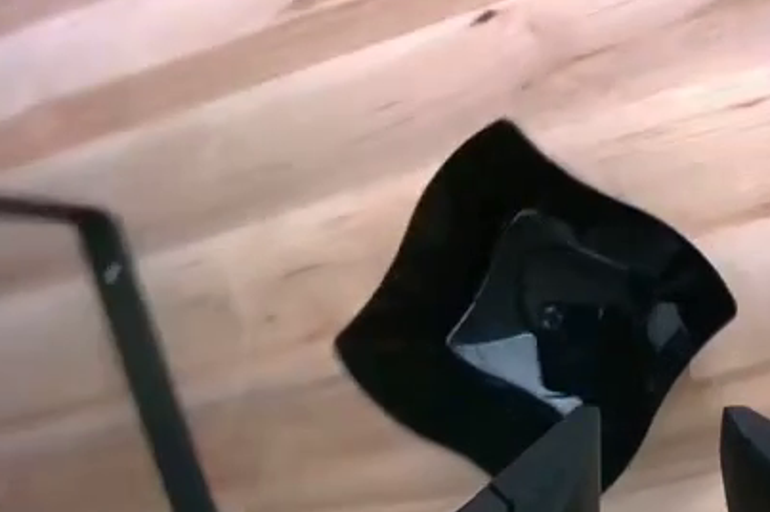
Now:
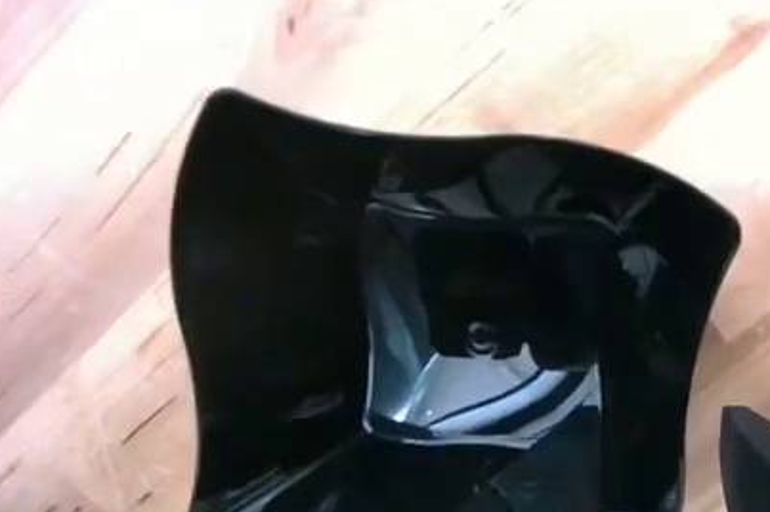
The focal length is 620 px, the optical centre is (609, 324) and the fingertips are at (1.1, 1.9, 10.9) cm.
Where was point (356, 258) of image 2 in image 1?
[498, 237]
